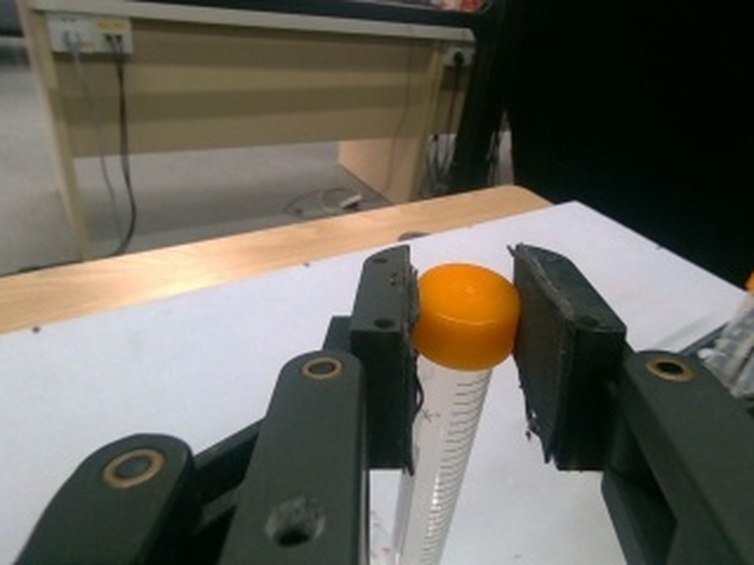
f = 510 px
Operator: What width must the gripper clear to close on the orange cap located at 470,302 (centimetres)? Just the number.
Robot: 1.8
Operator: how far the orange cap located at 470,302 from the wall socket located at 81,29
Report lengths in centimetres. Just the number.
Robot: 150.1
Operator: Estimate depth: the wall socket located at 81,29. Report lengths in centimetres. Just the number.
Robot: 121.1
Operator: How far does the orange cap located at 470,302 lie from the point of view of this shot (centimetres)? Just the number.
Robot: 9.2
